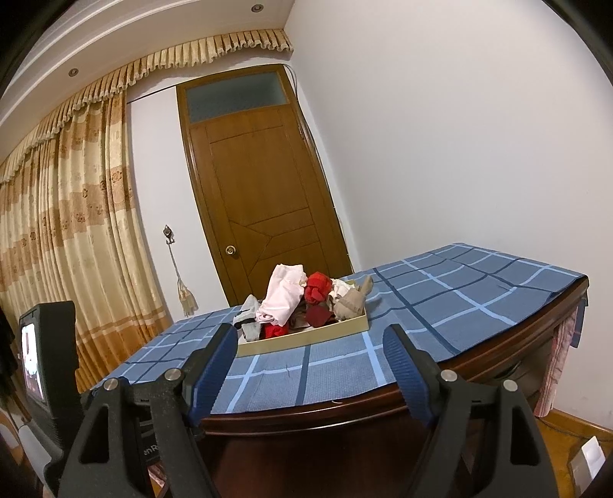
How far is the point at x=302, y=79 from where the picture was taken? I need it in feet. ~4.6 ft
please estimate depth for the point at x=302, y=240
I need it in feet. ~5.2 ft
The point at x=286, y=191 is less than 2.3 ft from camera, true? Return a boolean. false
Quick one: depth of the point at x=144, y=368? I need it in feet. ~1.5 ft
Along the viewing direction, how far away is the point at x=233, y=237? I need it in feet. ~4.8 ft
